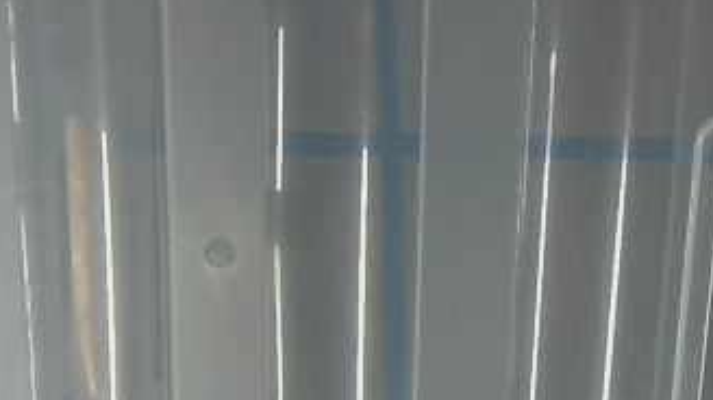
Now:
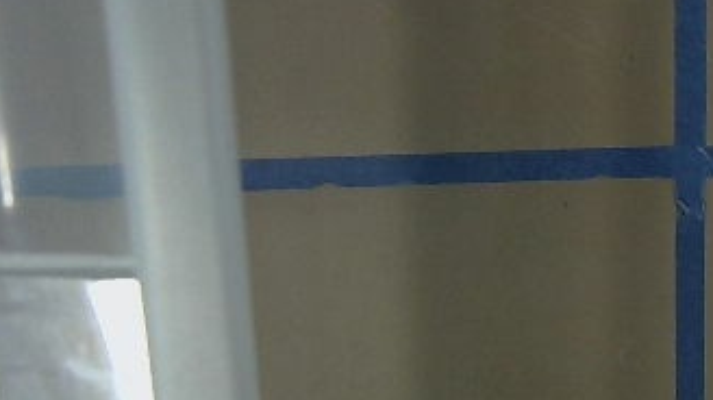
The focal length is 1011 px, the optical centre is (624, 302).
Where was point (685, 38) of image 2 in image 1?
out of view
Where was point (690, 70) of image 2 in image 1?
out of view
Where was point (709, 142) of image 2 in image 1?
out of view
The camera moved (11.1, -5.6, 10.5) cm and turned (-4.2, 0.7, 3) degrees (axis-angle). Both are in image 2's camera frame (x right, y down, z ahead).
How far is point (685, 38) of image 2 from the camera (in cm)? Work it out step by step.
In image 1: out of view, so can't triangulate
Estimated depth ≈ 31.3 cm
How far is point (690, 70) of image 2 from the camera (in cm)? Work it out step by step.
In image 1: out of view, so can't triangulate
Estimated depth ≈ 31.6 cm
